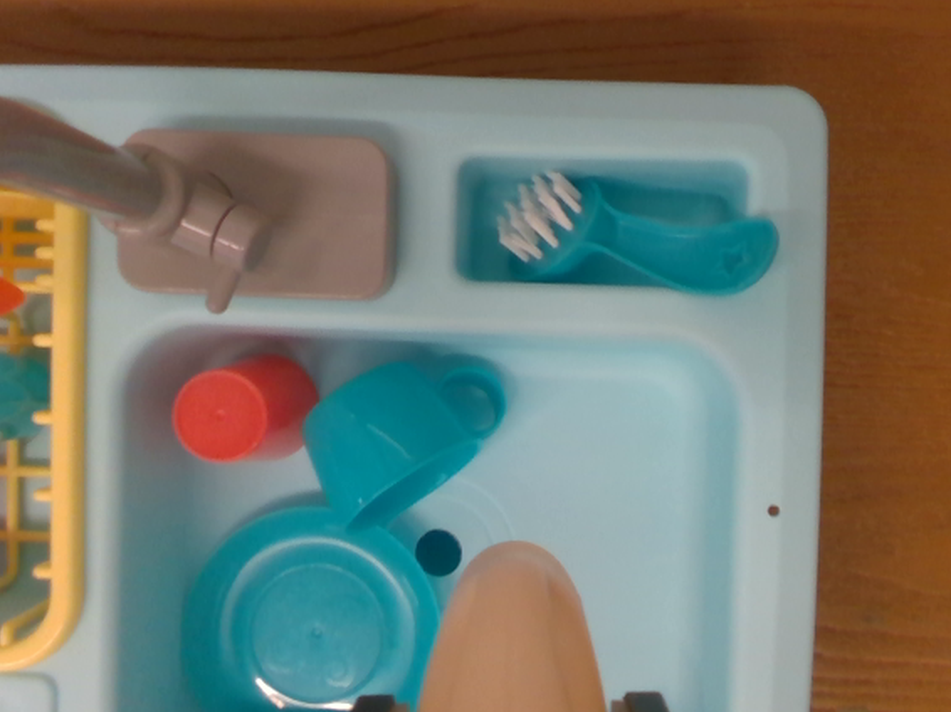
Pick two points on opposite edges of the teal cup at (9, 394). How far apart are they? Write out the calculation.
Actual size ≈ 2.9 cm
Opposite edges: (9, 355), (9, 439)
Size in the image = 439 - 355 = 84 px
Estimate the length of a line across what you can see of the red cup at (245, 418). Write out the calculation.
Actual size ≈ 3.4 cm
Opposite edges: (243, 361), (248, 460)
Size in the image = √((248 - 243)² + (460 - 361)²) = 99 px
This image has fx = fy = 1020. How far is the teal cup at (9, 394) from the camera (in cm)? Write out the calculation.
Distance from the camera = focal length × actual size / size in the image = 1020 × 2.9 / 84 = 35.2 cm
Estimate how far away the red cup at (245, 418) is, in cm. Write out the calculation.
Distance from the camera = focal length × actual size / size in the image = 1020 × 3.4 / 99 = 35.0 cm
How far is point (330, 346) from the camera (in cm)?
38.9
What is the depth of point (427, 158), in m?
0.324
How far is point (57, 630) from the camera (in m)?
0.332
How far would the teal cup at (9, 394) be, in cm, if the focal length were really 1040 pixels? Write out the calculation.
Distance from the camera = focal length × actual size / size in the image = 1040 × 2.9 / 84 = 35.9 cm
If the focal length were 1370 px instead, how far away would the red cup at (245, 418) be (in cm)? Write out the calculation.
Distance from the camera = focal length × actual size / size in the image = 1370 × 3.4 / 99 = 47.1 cm
